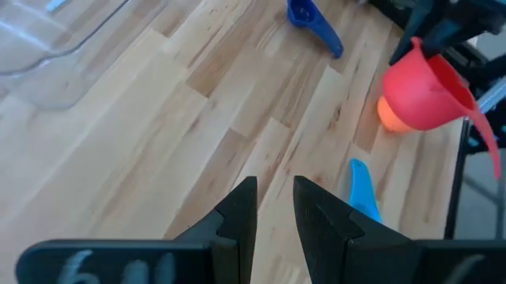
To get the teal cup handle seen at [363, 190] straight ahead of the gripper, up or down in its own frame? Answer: To aim directly at the teal cup handle seen at [363, 190], the end effector must shift, in its own frame, down.
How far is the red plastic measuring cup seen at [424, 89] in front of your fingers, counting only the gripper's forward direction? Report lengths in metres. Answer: About 0.124 metres.
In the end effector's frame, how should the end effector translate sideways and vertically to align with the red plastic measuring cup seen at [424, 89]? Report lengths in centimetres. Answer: You'd move 13.5 centimetres right and 2.6 centimetres up.
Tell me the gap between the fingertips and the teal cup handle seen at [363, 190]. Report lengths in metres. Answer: Close to 0.303 metres.
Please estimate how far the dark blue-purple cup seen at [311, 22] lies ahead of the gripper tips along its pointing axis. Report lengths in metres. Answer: Roughly 0.373 metres.
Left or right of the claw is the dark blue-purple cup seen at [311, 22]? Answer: Right, no doubt.
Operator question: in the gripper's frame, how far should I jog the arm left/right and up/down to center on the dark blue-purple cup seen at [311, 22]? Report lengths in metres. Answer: It's 0.084 metres right and 0.102 metres up in the gripper's frame.
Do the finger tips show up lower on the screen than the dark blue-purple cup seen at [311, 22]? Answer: Yes.
